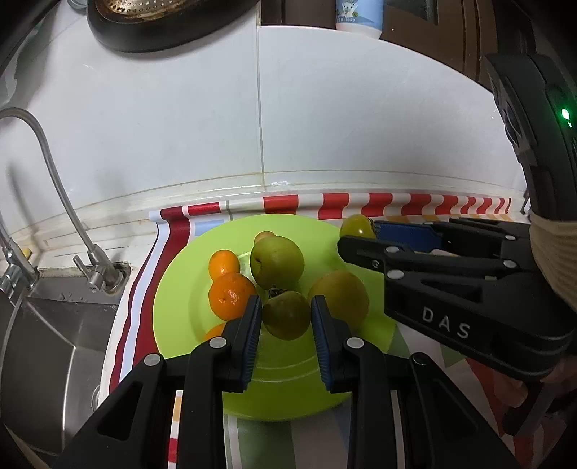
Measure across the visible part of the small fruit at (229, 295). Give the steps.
Real size ≈ 3.9 cm
Endpoints: (216, 315), (243, 275)
Size in pixels = √((243 − 216)² + (315 − 275)²) = 48 px
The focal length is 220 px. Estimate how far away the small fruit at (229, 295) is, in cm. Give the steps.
Depth = focal length × real size ÷ size in pixels = 220 × 3.9 ÷ 48 = 17.9 cm
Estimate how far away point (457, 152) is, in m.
0.262
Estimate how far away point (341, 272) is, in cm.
16.5
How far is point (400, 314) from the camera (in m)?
0.073
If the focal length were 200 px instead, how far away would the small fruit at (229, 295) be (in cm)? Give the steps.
Depth = focal length × real size ÷ size in pixels = 200 × 3.9 ÷ 48 = 16.2 cm
